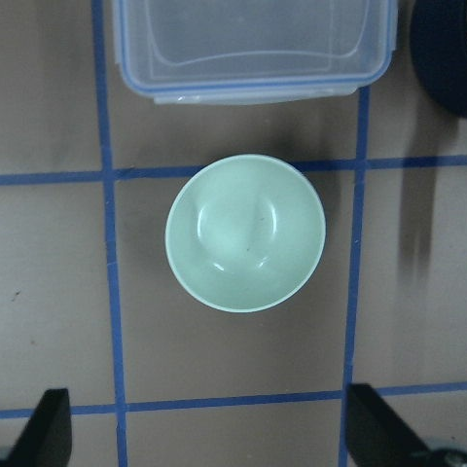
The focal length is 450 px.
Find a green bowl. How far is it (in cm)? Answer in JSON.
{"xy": [245, 228], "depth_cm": 43.3}
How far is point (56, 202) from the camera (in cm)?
42.6
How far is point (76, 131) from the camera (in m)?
0.412
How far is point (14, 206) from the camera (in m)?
0.425
